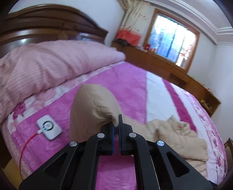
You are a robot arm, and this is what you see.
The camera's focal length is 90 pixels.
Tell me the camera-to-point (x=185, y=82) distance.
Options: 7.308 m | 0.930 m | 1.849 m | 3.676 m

1.849 m

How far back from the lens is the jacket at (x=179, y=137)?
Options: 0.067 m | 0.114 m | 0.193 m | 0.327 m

0.327 m

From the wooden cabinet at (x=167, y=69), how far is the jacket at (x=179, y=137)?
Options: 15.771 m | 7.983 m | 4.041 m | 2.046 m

2.046 m

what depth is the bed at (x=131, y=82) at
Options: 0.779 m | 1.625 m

0.779 m

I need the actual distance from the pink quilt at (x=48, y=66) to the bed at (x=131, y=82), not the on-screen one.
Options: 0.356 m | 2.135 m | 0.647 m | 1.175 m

0.647 m

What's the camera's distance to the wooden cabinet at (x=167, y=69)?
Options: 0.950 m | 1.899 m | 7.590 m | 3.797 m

1.899 m

